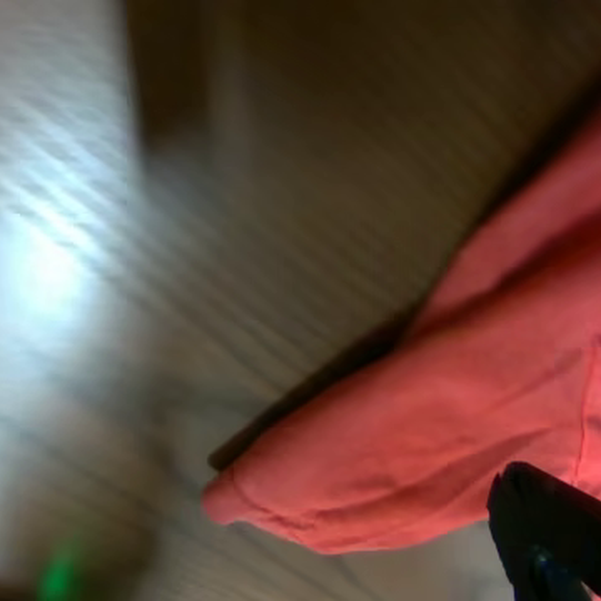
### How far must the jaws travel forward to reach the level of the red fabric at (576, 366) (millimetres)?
Something like 93 mm.

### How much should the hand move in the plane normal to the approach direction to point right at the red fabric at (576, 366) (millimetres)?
You'd move 123 mm to the right and 34 mm down.

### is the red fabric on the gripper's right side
Yep

